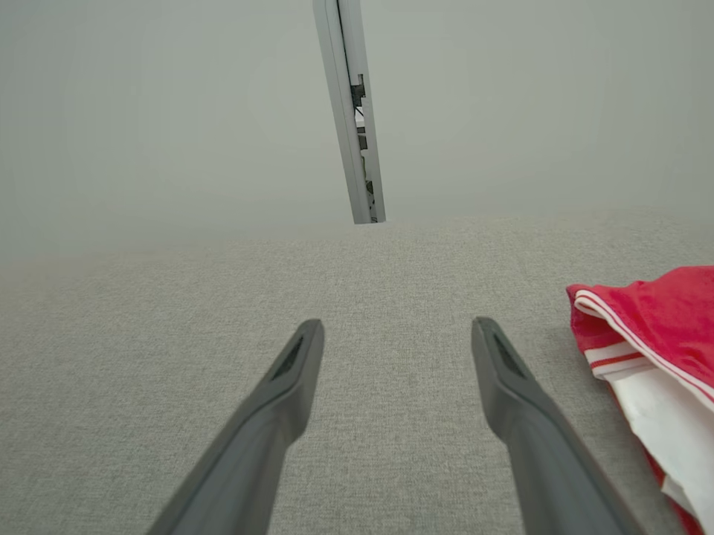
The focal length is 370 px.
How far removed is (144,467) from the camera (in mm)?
194

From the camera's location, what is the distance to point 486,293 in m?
0.28

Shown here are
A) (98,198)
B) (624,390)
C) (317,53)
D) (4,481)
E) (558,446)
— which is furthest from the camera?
(98,198)

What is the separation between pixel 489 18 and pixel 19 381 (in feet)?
2.32

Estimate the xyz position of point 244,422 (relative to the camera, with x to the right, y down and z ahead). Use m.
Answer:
(-0.022, 0.030, 0.072)

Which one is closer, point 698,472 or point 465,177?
point 698,472

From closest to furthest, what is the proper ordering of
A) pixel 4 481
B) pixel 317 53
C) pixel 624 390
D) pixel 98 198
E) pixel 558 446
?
1. pixel 558 446
2. pixel 624 390
3. pixel 4 481
4. pixel 317 53
5. pixel 98 198

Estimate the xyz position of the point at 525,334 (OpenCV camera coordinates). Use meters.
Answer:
(0.111, 0.044, 0.232)

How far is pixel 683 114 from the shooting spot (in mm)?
579

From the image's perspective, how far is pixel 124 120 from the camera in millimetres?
705

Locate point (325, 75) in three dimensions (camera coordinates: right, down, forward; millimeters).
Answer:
(-50, -315, 634)

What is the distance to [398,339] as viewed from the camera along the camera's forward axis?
245mm

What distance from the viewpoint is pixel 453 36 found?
0.59 meters

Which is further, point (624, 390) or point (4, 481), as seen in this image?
point (4, 481)

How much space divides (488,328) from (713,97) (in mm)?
785

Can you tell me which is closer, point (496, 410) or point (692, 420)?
point (496, 410)

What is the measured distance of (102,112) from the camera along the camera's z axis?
702 millimetres

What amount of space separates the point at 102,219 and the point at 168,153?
0.22m

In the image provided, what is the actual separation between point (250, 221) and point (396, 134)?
33.6 cm

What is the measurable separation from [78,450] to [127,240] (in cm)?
70.9

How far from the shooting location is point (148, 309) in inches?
13.05

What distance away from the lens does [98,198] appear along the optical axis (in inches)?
30.87

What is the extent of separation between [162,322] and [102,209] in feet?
2.05
